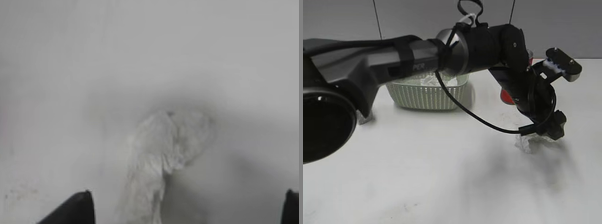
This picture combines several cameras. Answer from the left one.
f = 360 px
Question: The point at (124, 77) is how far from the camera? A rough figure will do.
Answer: 10 inches

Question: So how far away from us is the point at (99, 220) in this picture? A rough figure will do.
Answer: 9 inches

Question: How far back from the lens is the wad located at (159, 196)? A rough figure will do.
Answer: 9 inches

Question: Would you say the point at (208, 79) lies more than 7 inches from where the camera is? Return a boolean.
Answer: true

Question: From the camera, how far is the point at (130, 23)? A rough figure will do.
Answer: 11 inches

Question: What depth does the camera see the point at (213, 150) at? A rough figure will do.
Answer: 9 inches

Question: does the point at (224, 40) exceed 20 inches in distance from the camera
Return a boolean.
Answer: false

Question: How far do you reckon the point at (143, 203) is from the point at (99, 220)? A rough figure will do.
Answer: 1 inch

